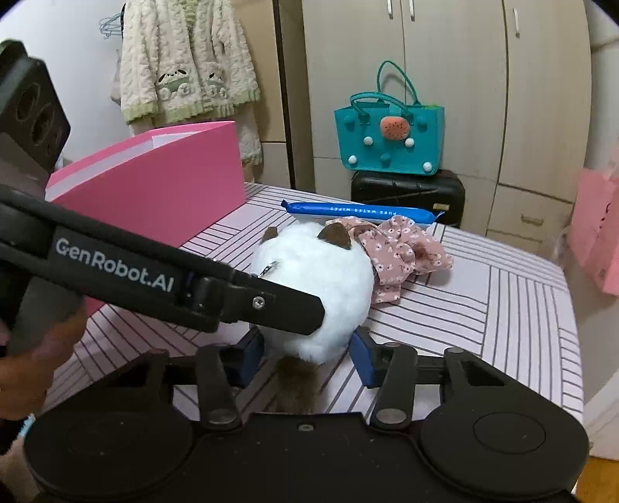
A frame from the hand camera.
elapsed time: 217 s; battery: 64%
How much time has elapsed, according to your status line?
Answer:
The elapsed time is 217 s.
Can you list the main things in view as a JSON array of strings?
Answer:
["black gripper", "white plush toy", "pink box", "blue packet", "pink patterned fabric", "teal handbag", "black case", "table", "cupboards", "hanging cardigan", "pink bag", "hand"]
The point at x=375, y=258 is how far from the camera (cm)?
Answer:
18.3
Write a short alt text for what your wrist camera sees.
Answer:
A black robotic gripper closes around a fluffy toy on a line-patterned table in a room with cupboards.
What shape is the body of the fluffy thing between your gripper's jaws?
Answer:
It is rounded, roughly like a ball.
